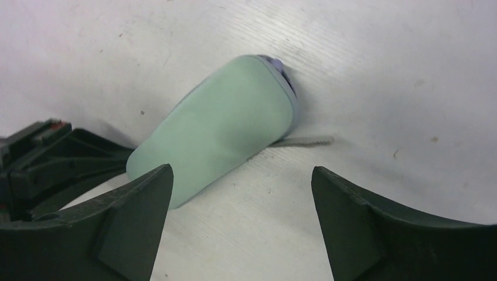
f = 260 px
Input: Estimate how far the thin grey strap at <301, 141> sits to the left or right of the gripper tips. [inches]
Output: For the thin grey strap at <301, 141>: 2.1 inches right.
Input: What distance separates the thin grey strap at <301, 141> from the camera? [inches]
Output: That's 9.2 inches.
